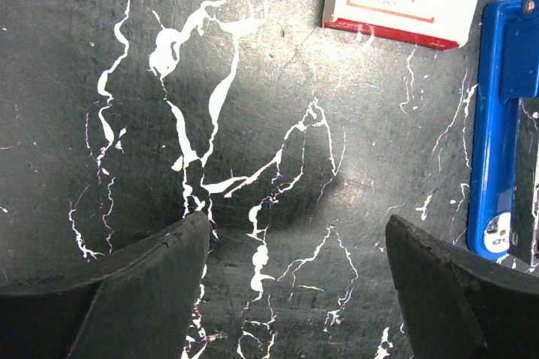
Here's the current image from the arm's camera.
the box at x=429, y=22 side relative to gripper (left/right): right
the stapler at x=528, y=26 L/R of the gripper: right
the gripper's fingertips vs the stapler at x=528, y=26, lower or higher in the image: lower
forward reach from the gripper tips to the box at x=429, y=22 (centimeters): 6.6
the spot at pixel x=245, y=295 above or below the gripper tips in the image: below
